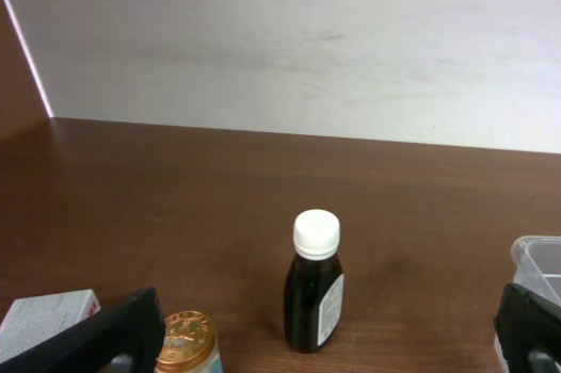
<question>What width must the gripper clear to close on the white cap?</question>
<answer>2.9 centimetres</answer>
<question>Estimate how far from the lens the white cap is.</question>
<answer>21.6 centimetres</answer>
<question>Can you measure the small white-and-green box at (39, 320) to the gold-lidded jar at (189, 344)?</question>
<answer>12.2 centimetres</answer>
